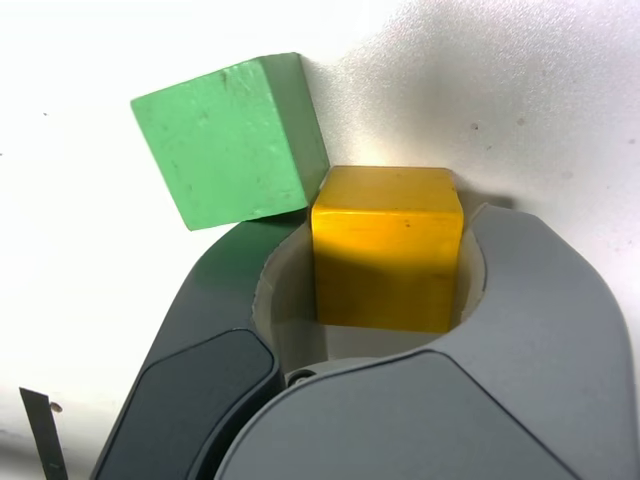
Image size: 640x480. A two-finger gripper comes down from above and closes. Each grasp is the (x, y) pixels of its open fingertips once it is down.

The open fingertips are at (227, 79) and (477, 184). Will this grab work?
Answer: No

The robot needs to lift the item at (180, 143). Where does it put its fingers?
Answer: [[204, 20], [288, 222]]

